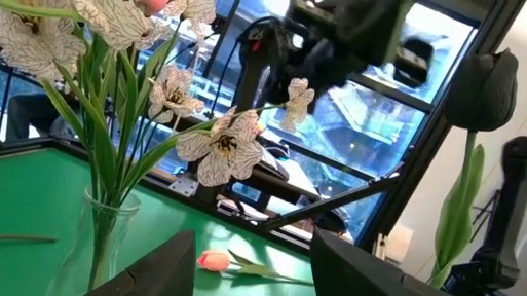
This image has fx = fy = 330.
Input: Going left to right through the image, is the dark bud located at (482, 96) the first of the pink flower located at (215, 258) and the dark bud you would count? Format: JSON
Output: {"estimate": "no"}
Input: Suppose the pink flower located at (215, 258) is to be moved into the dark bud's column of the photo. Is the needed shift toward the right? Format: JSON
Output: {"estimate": "yes"}
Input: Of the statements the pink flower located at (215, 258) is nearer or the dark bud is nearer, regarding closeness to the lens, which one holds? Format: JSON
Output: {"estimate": "the dark bud is nearer"}
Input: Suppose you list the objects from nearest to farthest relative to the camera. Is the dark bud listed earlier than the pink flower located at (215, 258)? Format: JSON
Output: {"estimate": "yes"}
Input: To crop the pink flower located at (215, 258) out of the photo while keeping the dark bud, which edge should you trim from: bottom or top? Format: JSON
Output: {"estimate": "bottom"}
